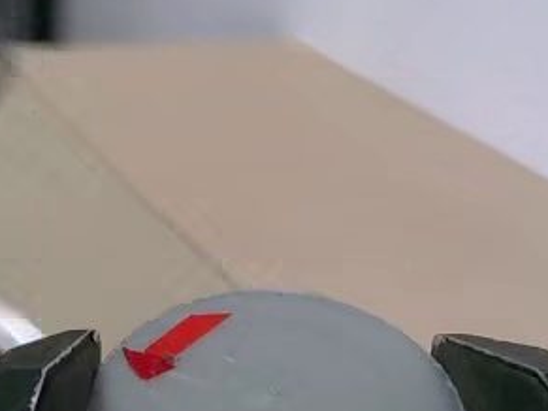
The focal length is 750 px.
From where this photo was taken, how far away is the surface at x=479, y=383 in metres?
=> around 0.091 m
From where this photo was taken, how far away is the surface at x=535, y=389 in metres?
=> around 0.078 m
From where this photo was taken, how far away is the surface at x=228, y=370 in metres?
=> around 0.096 m
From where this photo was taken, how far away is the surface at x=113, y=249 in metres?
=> around 0.473 m
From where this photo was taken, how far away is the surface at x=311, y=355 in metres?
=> around 0.099 m
